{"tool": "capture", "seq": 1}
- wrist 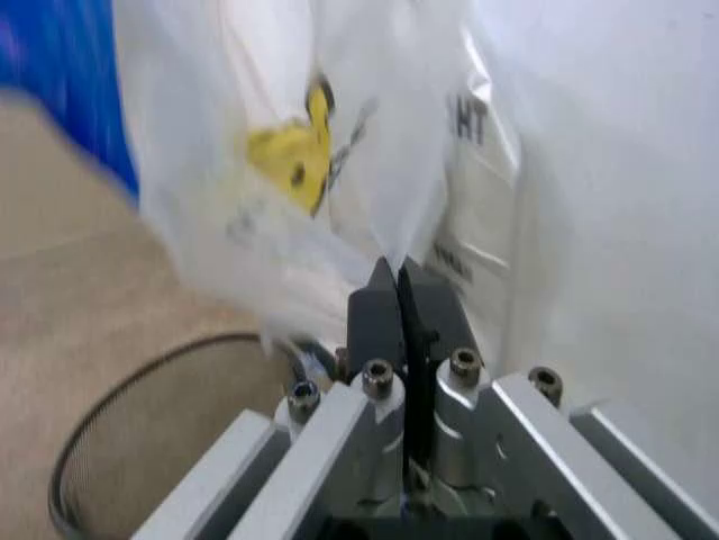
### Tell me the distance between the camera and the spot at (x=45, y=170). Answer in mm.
Close to 1872 millimeters.

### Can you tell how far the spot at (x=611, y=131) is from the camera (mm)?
Looks like 298 millimeters.

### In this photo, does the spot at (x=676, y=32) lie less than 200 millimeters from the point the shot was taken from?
no

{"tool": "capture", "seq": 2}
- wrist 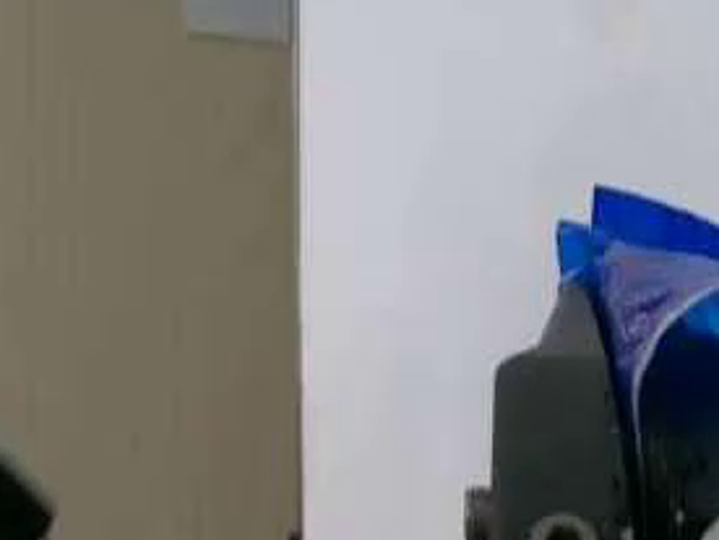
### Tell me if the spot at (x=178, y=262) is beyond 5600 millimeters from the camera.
no

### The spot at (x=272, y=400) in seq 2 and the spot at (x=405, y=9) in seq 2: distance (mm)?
roughly 1718 millimeters

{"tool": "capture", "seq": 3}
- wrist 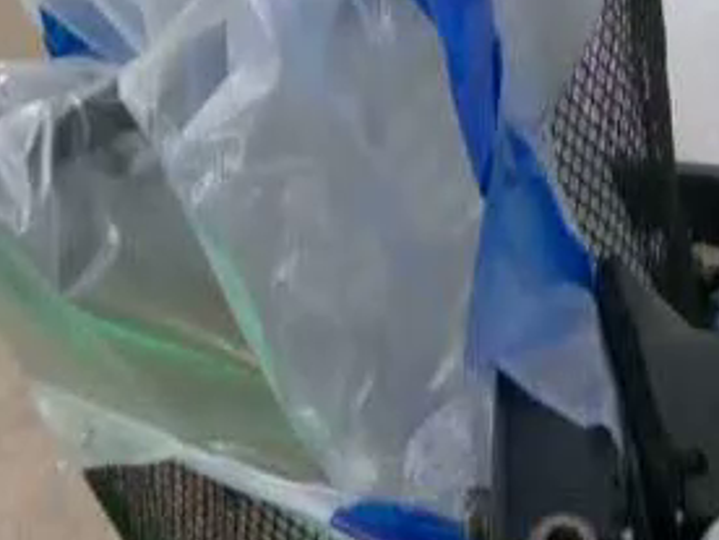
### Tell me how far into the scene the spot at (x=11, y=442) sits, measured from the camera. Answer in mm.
That's 1004 millimeters.

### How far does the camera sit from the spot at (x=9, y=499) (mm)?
The depth is 884 millimeters.

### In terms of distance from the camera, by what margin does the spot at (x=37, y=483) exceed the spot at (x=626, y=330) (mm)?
759 millimeters more distance.

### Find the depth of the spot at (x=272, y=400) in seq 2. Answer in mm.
The spot at (x=272, y=400) in seq 2 sits about 2427 millimeters away.

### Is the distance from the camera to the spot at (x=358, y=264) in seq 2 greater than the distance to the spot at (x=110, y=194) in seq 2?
no

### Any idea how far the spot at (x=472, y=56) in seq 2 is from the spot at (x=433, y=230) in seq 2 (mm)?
The distance is about 120 millimeters.

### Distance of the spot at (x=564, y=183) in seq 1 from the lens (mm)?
Maybe 336 millimeters.

